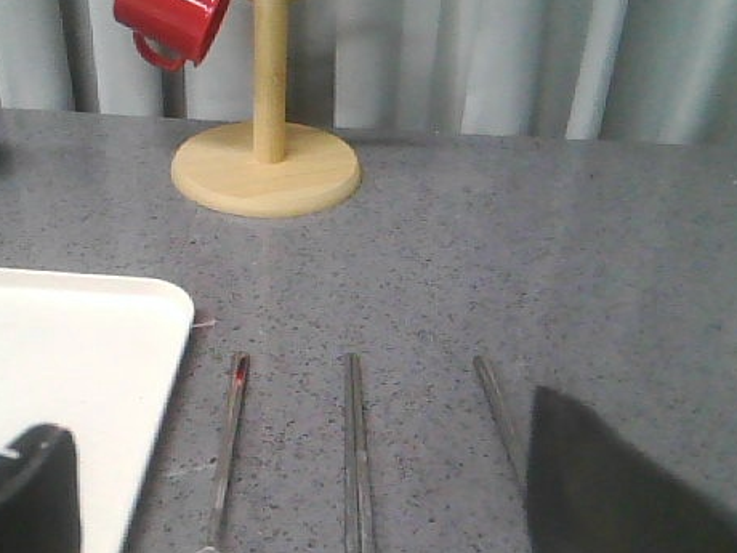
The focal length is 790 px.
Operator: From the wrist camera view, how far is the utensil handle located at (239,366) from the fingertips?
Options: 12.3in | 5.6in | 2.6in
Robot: 12.3in
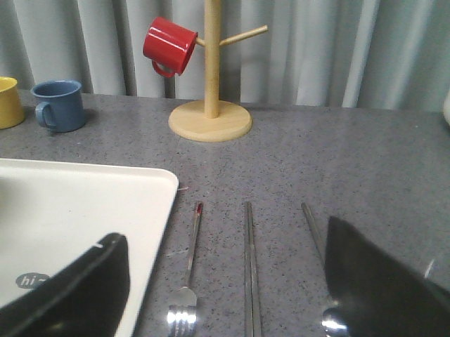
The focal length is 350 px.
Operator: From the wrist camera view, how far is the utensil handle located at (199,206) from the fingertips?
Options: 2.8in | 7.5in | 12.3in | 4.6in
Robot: 12.3in
